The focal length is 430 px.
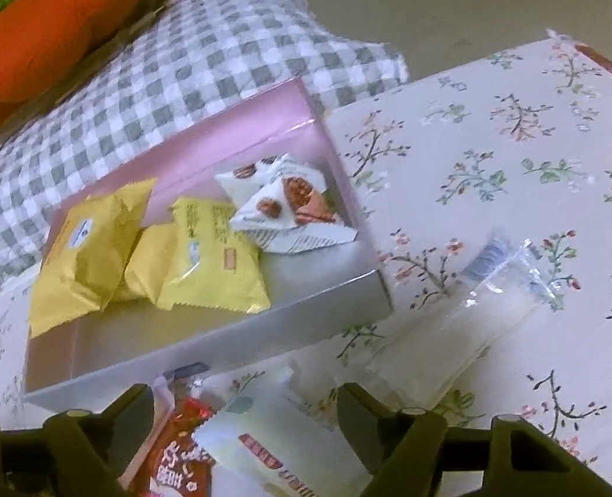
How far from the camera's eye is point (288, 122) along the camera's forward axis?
35.5 centimetres

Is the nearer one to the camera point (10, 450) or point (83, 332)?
point (10, 450)

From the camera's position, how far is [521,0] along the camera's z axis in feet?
3.197

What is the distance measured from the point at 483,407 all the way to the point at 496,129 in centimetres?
19.6

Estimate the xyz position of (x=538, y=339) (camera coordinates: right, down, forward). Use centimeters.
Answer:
(12.3, 4.4, 20.2)

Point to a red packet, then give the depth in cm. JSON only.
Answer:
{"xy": [183, 473], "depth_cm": 19.8}

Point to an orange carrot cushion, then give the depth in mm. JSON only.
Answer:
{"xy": [54, 33], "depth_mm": 363}

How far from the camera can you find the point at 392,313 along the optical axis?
238 mm

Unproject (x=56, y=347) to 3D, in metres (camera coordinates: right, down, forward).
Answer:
(-0.191, 0.074, 0.291)

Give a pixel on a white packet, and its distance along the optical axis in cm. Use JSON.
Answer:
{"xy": [277, 450], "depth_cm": 19.8}

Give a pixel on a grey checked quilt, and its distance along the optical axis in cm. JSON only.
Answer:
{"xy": [107, 104], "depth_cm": 37.6}

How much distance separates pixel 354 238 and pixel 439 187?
68 mm

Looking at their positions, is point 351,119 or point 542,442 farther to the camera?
point 351,119

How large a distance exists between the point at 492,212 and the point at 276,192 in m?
0.133

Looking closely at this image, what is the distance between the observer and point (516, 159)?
270 mm

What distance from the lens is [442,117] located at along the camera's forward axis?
0.315 m

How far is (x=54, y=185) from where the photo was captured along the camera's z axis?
0.373 meters

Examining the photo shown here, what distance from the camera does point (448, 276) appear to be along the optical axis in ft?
0.790

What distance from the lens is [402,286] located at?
0.810ft

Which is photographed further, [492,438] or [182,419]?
[182,419]

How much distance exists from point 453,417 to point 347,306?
0.259 ft

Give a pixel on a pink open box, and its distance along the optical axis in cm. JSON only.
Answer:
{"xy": [200, 356], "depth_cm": 23.0}

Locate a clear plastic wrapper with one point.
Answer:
[470, 321]
